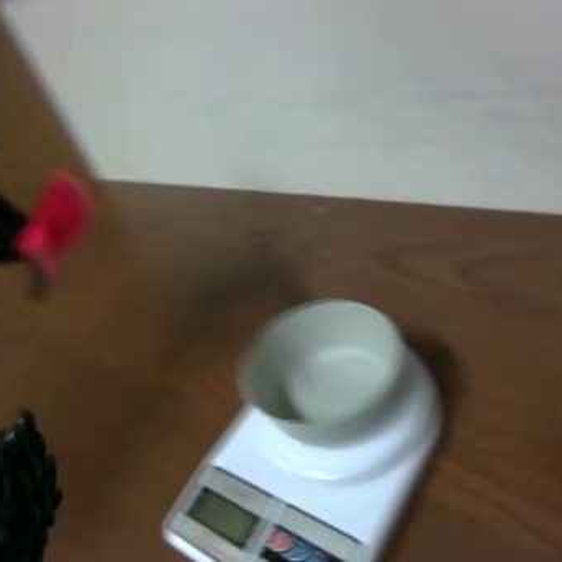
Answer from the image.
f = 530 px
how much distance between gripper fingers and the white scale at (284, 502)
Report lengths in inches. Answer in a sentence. Measured from the fingertips, the white scale is 12.5 inches away.
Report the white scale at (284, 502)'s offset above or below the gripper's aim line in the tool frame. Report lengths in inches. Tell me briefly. You'd move 9.6 inches down.
